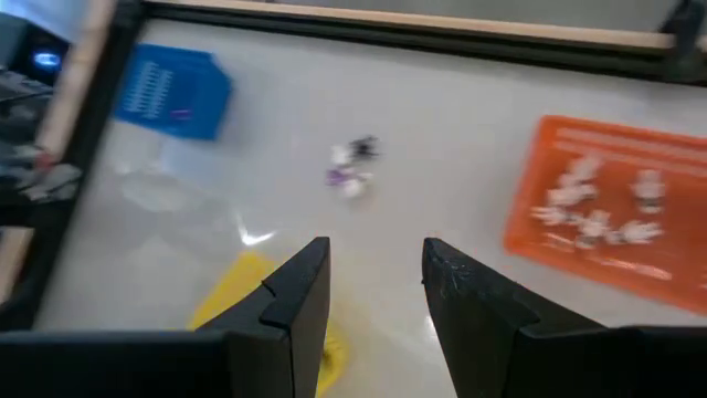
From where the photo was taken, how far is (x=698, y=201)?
27.3 centimetres

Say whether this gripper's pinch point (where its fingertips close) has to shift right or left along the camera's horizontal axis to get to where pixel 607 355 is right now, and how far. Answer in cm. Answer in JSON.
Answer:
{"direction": "right", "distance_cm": 2.0}

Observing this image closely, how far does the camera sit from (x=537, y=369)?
2.18 inches

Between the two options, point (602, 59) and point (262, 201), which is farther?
point (262, 201)

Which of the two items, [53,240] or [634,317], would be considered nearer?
[634,317]

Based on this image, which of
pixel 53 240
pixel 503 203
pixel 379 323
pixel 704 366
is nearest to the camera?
pixel 704 366

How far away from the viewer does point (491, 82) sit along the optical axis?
1.164 feet

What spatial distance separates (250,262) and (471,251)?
0.22 meters

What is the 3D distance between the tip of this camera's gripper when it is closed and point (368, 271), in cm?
27.4

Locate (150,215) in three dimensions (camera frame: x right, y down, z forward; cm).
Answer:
(-29.1, 2.6, 52.1)

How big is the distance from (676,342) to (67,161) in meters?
0.76

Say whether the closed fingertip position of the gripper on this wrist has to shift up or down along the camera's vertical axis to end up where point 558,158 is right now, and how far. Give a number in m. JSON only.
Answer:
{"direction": "up", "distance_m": 0.053}

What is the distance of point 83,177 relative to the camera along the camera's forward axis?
1.953ft

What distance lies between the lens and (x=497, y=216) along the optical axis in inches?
13.15

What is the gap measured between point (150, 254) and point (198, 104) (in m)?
0.23

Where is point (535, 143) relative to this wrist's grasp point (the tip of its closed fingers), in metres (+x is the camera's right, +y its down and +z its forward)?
(0.134, -0.061, 0.170)

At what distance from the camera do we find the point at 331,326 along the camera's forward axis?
0.38 metres

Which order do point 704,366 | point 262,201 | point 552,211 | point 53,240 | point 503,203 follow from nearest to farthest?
1. point 704,366
2. point 552,211
3. point 503,203
4. point 262,201
5. point 53,240

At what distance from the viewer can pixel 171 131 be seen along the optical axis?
48.9cm

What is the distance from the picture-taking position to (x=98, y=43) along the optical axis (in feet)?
1.98

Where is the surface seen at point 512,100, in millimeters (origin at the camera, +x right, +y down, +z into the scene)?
(156, -94, 345)

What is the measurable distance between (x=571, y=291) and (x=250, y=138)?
0.39 m

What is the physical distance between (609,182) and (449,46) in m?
0.20

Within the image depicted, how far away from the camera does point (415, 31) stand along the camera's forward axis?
384 mm

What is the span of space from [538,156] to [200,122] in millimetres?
383

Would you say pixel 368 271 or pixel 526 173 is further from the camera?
pixel 368 271

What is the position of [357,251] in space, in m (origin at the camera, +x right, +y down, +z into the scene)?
(0.007, 0.057, 0.384)
